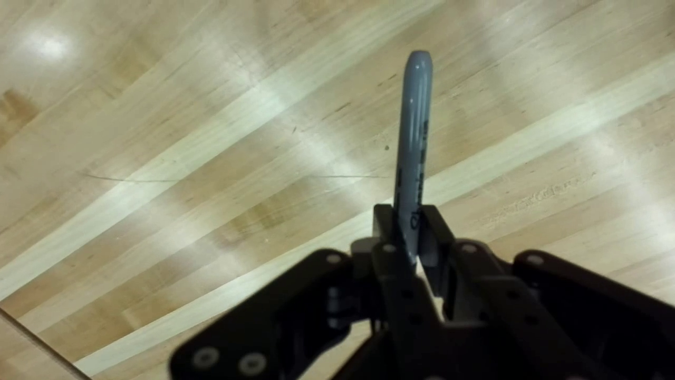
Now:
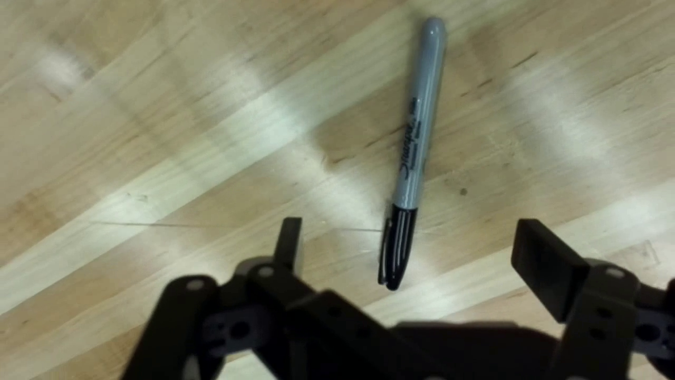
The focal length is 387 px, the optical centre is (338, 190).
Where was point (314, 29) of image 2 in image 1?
[282, 45]
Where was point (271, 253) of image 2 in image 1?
[263, 196]
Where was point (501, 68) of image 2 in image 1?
[402, 66]
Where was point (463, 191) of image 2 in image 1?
[386, 147]
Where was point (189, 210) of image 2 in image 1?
[206, 169]
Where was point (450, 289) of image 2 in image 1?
hidden
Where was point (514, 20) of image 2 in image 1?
[407, 36]
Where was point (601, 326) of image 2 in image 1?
on the gripper
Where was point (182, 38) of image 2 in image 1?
[195, 53]
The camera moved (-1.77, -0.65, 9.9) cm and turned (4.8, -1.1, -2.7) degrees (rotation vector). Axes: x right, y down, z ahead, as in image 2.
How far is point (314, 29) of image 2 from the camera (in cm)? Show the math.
Same point in image 1: (282, 45)
Lens distortion: small
Corrected for the turn = (282, 45) rotated by (-4.8, 1.1, 2.7) degrees = (297, 79)
Parallax in y = 79 - 29 = 50 px
Pixels from centre = 79 - 190 = -111 px
Depth = (focal length · move down - pixels from centre · move ahead) / parallax = (387 · (-0.65) - (-111) · 9.9) / 50 = (-251.55 - (-1098.9)) / 50 = 847.35 / 50 = 16.9 cm
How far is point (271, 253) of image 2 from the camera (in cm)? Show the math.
Same point in image 1: (263, 196)
Lens distortion: small
Corrected for the turn = (263, 196) rotated by (-4.8, 1.1, 2.7) degrees = (269, 225)
Parallax in y = 225 - 253 = -28 px
Pixels from centre = 225 - 190 = 35 px
Depth = (focal length · move down - pixels from centre · move ahead) / parallax = (387 · (-0.65) - 35 · 9.9) / (-28) = (-251.55 - 346.5) / (-28) = -598.05 / (-28) = 21.4 cm
